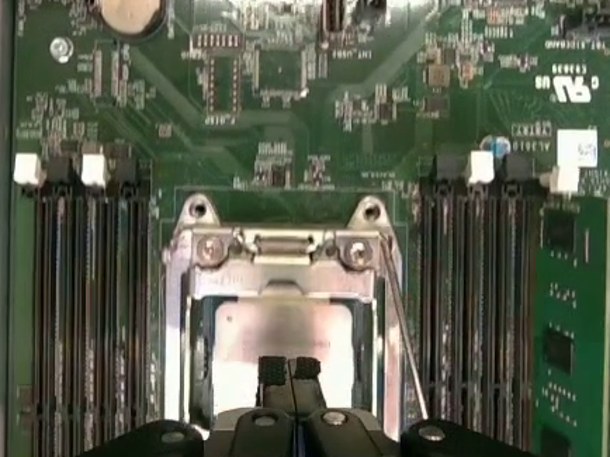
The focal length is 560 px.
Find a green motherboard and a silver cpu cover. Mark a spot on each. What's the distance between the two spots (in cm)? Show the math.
Green motherboard: at (293, 68), depth ≈ 18.2 cm
Silver cpu cover: at (252, 291), depth ≈ 17.3 cm
Offset in the image plane ≈ 7.2 cm
Depth offset = 18.2 − 17.3 = 0.9 cm
Distance = √(offset in the image plane² + depth offset²) = √(7.2² + 0.9²) = 7.3 cm
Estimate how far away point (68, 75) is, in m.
0.184
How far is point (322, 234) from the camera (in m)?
0.175
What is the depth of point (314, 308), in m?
0.172
